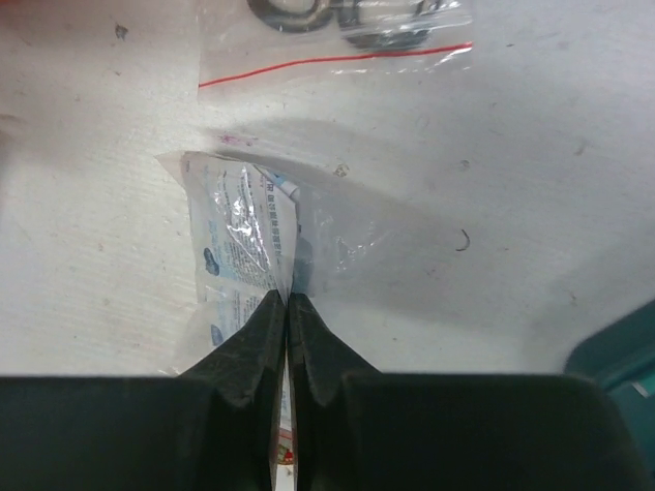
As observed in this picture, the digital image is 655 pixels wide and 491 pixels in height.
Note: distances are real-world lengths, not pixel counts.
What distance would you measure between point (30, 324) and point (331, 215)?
0.518 ft

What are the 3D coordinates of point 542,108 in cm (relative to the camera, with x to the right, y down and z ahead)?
(7.2, -4.6, 15.5)

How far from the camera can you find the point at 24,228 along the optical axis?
188mm

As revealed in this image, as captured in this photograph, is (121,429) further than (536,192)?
No

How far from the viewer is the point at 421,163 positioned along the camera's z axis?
0.541 ft

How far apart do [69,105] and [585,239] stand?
0.201 m

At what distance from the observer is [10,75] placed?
0.539ft

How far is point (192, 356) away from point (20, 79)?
13.6 centimetres

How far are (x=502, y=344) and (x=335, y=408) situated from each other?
17.0cm

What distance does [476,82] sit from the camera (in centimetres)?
15.4

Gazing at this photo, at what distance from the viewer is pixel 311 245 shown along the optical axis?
180mm

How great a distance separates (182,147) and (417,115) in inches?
3.47

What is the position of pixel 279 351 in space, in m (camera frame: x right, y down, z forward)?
(-0.010, 0.022, 0.091)

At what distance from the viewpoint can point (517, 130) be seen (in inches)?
6.23

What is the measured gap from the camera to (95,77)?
0.162 metres

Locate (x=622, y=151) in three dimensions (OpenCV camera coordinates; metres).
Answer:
(0.100, -0.032, 0.158)

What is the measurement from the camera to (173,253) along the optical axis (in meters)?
0.187

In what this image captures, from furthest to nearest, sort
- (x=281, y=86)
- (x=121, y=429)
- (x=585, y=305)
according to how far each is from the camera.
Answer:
1. (x=585, y=305)
2. (x=281, y=86)
3. (x=121, y=429)

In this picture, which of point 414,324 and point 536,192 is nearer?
point 536,192

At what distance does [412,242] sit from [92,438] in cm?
15.6

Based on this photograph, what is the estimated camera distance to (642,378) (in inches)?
6.09

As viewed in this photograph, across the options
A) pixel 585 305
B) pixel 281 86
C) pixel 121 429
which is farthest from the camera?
pixel 585 305
